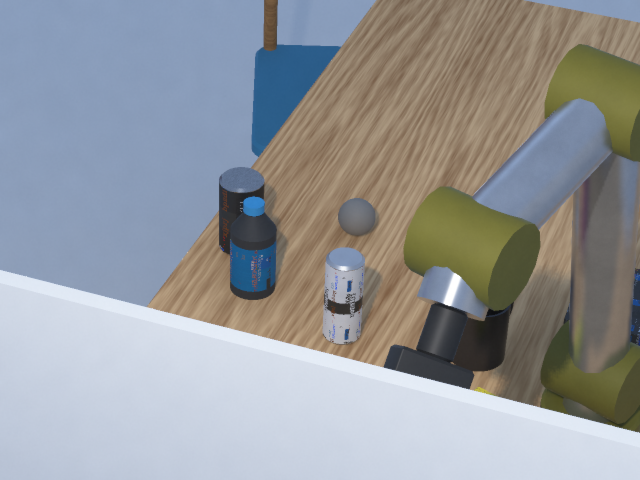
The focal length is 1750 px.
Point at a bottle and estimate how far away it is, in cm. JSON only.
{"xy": [253, 252], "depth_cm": 245.5}
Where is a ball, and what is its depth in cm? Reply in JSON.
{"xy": [356, 216], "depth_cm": 260.7}
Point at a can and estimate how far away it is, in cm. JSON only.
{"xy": [343, 295], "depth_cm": 237.2}
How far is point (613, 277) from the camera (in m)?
2.087
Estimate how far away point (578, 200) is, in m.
2.030
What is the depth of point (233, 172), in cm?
255.2
